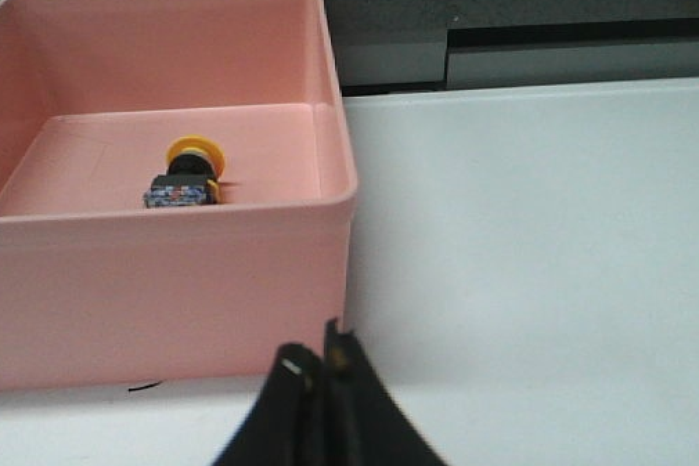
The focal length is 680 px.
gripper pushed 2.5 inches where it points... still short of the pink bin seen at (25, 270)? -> yes
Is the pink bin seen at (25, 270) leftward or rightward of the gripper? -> Left.
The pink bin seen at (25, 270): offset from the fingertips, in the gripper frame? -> 4.6 inches left; 2.0 inches down; 5.9 inches forward.
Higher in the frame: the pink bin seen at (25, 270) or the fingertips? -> The pink bin seen at (25, 270).
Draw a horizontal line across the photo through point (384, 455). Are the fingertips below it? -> No.
